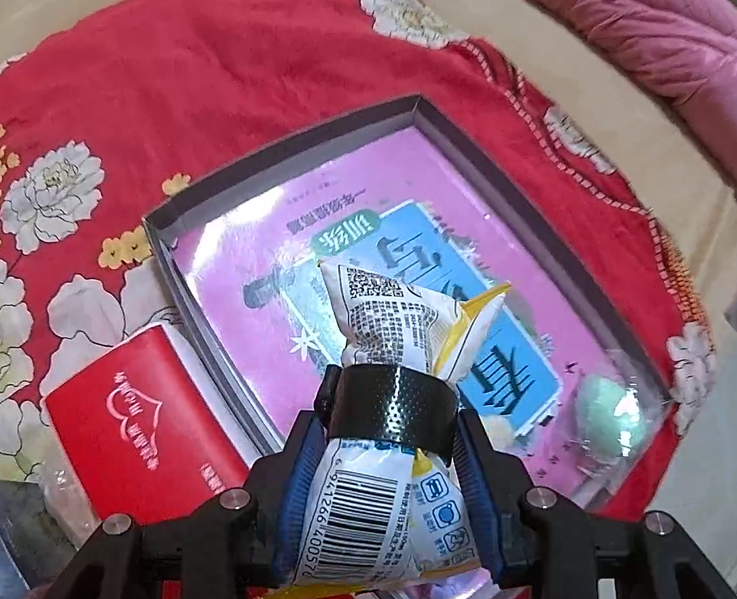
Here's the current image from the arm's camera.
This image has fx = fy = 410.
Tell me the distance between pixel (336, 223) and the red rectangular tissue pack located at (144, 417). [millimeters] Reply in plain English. 176 mm
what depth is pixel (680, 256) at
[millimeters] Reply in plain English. Somewhere near 290 mm.
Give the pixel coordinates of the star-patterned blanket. I don't see any star-patterned blanket in this image.
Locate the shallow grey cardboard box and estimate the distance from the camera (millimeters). (289, 146), 262 mm
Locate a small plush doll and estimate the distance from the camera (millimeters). This image doesn't seem to have a small plush doll in it.
